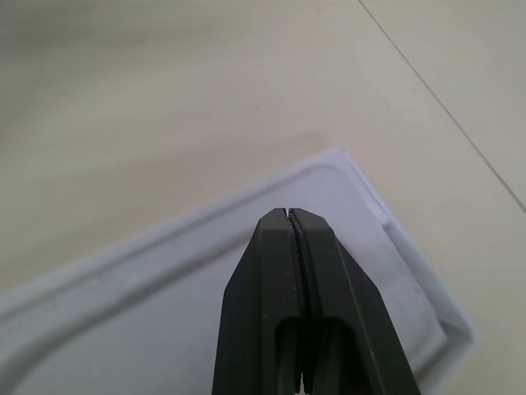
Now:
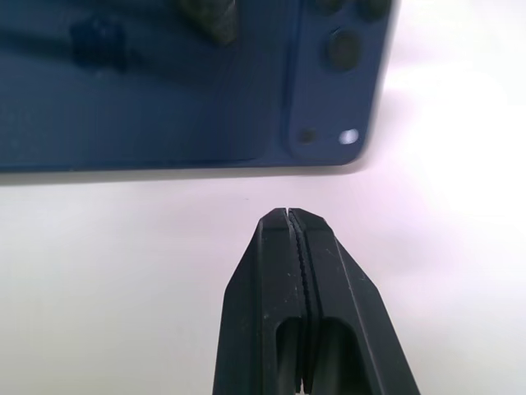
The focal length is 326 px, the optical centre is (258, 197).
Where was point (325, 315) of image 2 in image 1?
on the gripper
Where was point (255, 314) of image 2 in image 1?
on the gripper
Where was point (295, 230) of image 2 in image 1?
on the gripper
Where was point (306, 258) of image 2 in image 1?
on the gripper
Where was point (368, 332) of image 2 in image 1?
on the gripper
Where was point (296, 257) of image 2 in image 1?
on the gripper
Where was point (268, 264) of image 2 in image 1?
on the gripper
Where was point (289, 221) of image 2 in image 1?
on the gripper
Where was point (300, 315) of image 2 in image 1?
on the gripper
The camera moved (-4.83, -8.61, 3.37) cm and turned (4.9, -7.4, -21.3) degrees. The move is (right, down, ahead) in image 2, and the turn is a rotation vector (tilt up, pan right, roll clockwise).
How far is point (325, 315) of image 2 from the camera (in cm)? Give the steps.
Same point in image 1: it moves with the camera, so can't triangulate
Estimated depth ≈ 5.7 cm
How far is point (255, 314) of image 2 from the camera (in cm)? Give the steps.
Same point in image 1: it moves with the camera, so can't triangulate
Estimated depth ≈ 5.8 cm
